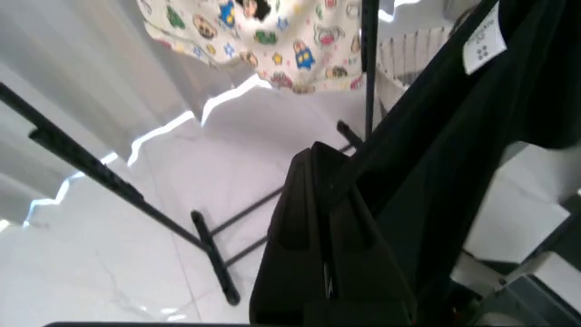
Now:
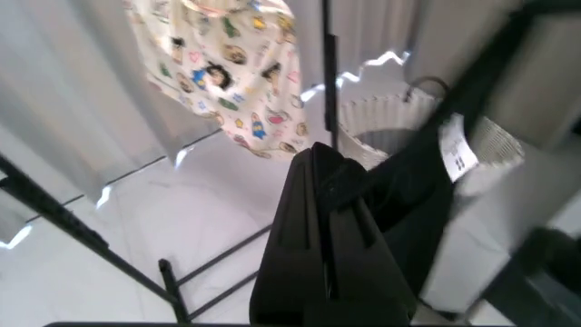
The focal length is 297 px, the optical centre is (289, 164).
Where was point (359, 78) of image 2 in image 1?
[393, 17]
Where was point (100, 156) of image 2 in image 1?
[125, 112]
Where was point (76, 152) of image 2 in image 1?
[102, 107]
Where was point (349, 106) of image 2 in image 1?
[388, 45]
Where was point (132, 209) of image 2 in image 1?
[162, 164]
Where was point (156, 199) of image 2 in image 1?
[184, 153]
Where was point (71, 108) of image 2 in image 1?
[91, 61]
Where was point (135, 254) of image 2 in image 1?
[169, 207]
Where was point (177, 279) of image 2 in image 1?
[210, 230]
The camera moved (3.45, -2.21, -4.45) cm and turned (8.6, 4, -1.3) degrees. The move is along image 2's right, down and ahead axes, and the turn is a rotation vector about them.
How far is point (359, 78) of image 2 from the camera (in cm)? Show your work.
Same point in image 1: (393, 17)
Lens distortion: small
Corrected for the turn = (393, 17) rotated by (-8.6, -4, 1.3) degrees = (368, 73)
Parallax in x = 368 - 359 = 9 px, too small to triangulate
Depth by eye: about 185.0 cm
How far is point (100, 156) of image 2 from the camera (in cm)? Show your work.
Same point in image 1: (125, 112)
Lens distortion: small
Corrected for the turn = (125, 112) rotated by (-8.6, -4, 1.3) degrees = (101, 152)
Parallax in y = 152 - 156 = -4 px, too small to triangulate
Depth by eye: about 134.7 cm
